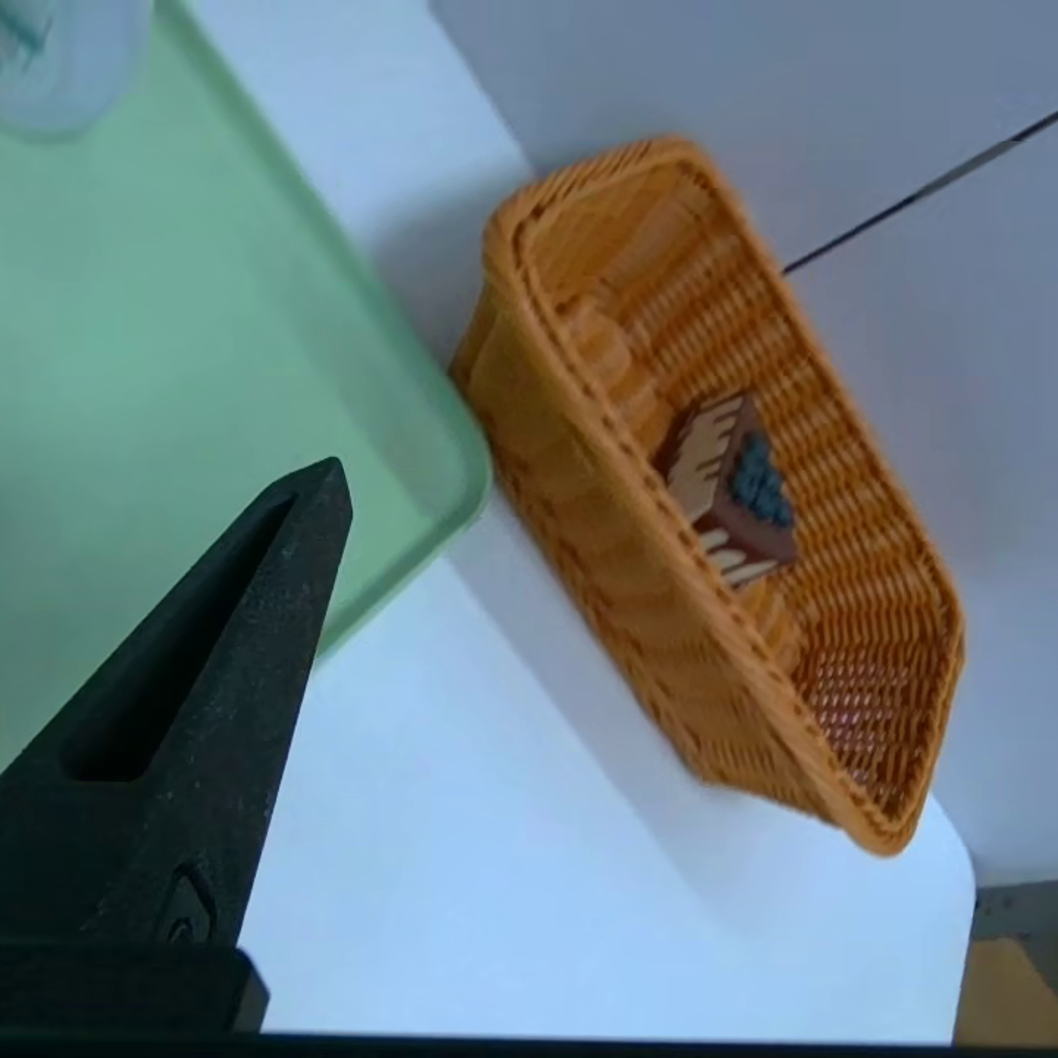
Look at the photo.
what length is the orange basket at pixel (661, 281)
(in cm) Leave out the unit. 28.9
What's the distance to the green tray at pixel (36, 340) from the camera position? (in cm) Leave out the unit. 27.4
Which has the larger distance to the camera, the orange basket at pixel (661, 281) or the small white bottle at pixel (36, 53)? orange basket
